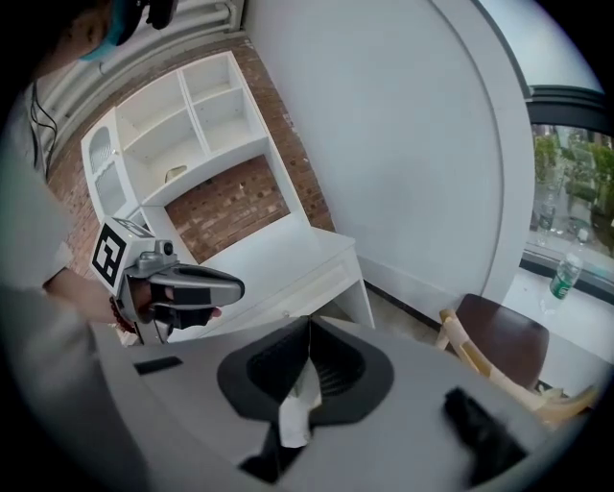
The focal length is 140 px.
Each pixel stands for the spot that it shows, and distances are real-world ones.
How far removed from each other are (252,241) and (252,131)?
69.5 centimetres

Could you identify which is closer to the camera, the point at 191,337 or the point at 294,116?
the point at 191,337

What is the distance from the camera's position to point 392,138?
442 millimetres

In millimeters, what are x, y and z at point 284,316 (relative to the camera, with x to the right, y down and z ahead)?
(-78, 233, 422)

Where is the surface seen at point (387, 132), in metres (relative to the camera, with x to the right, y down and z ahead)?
(0.304, -0.431, 0.443)

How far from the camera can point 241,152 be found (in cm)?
64.4

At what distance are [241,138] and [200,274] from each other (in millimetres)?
955

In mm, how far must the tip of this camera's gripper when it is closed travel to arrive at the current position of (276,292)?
316

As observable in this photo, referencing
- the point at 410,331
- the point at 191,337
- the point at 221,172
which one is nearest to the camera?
the point at 191,337

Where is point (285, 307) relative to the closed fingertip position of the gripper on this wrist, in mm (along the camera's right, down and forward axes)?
(-66, 145, 311)

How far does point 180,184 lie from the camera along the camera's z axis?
56.0 centimetres

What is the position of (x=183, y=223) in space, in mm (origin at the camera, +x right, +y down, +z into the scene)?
(-837, -127, 782)

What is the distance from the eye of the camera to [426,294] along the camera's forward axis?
0.626 meters

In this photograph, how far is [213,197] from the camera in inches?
32.93

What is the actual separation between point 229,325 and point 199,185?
891mm

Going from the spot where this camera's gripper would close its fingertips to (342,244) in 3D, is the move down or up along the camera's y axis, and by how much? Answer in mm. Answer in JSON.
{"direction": "up", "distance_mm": 46}

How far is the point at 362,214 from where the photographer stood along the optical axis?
845mm

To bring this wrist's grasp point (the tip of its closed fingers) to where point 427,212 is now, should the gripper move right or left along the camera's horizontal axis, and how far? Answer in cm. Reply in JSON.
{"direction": "right", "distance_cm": 47.3}

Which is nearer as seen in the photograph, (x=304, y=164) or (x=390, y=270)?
(x=390, y=270)

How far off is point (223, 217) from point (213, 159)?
43.3 centimetres

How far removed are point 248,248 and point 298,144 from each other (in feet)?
2.789

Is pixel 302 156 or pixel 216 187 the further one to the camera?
pixel 302 156

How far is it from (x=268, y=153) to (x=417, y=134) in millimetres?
742

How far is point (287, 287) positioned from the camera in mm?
406

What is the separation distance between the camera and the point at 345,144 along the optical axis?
66.5cm

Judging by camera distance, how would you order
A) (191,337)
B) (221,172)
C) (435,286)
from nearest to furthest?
1. (191,337)
2. (435,286)
3. (221,172)

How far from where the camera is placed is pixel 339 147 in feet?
2.347
